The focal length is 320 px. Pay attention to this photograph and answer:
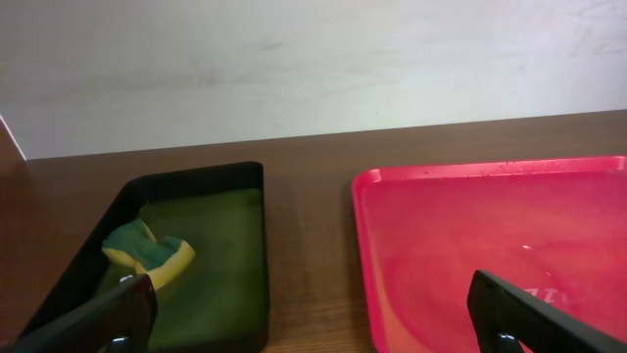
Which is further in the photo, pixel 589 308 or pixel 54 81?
pixel 54 81

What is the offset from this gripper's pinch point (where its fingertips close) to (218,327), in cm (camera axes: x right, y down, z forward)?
(-8.1, 9.5, 17.8)

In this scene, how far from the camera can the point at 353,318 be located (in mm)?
276

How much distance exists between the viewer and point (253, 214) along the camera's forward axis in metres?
0.410

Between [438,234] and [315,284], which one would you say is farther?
[438,234]

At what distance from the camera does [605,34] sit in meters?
0.558

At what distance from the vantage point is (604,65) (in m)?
0.584

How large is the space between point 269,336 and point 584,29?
705 mm

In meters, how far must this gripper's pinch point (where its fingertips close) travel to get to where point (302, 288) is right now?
0.226

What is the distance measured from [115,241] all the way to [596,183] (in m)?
0.593

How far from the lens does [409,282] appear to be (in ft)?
0.993

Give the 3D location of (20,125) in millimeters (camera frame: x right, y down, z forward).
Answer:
(-559, -100, 599)

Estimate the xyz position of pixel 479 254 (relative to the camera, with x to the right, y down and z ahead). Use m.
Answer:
(0.170, 0.079, 0.325)

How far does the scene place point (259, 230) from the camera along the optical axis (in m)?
0.382

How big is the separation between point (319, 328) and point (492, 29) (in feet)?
1.849

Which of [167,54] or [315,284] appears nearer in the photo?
[315,284]

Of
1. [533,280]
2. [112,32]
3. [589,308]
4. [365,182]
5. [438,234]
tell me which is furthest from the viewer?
[112,32]

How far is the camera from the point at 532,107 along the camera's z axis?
0.620 metres

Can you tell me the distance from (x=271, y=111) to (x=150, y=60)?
0.744 ft

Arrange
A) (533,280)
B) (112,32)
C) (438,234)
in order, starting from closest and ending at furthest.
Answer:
(533,280), (438,234), (112,32)

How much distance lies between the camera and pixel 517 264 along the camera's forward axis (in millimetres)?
311

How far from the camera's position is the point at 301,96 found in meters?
0.593

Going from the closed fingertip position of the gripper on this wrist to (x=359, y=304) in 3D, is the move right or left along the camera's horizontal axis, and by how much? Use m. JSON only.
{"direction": "right", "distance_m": 0.042}

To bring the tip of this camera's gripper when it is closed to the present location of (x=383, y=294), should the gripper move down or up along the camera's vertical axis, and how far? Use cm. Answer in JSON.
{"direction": "down", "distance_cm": 7.4}

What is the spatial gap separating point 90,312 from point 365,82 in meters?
0.572

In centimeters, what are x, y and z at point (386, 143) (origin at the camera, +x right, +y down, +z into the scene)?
(13.0, -6.1, 57.0)

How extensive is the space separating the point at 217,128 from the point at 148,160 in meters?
0.137
